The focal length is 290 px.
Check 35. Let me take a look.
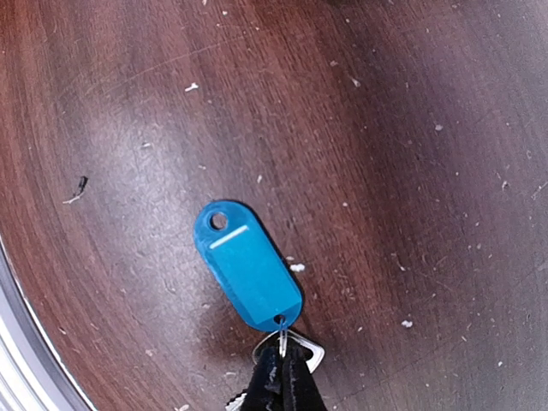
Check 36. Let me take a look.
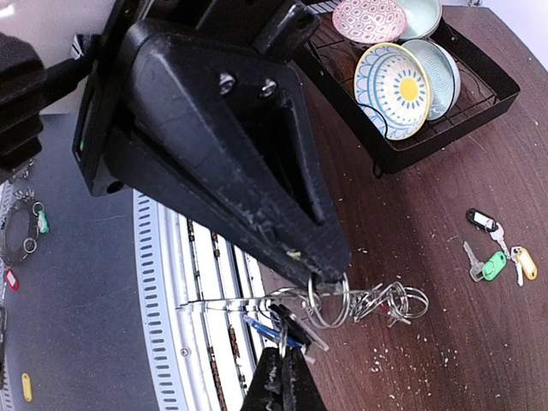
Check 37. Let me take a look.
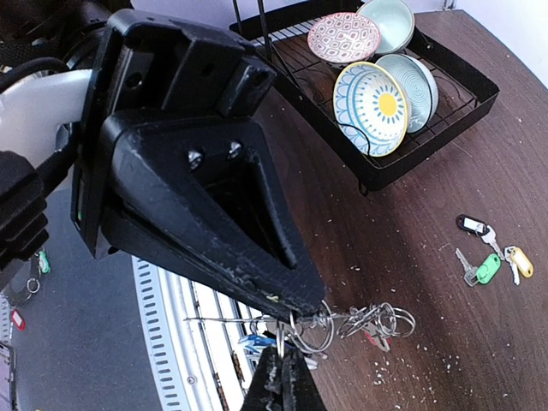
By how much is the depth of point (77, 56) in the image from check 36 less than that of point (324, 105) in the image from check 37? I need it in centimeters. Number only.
36.2

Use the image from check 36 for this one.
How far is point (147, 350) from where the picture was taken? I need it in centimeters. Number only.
30.3

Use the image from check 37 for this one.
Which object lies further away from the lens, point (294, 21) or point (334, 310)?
point (294, 21)

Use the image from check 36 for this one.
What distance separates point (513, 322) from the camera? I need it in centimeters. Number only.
26.5

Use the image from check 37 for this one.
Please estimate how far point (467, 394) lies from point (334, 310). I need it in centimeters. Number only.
20.5

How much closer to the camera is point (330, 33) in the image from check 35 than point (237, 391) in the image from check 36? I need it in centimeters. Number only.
19.1

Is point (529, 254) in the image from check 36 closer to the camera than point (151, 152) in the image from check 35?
No

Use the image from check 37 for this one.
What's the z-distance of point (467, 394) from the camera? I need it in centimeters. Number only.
24.3

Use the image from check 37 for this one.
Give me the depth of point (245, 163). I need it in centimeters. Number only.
11.3

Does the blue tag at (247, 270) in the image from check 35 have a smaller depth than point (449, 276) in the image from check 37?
Yes

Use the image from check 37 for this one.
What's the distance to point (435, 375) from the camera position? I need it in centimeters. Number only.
26.2

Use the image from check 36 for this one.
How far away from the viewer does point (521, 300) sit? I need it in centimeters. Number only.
27.2

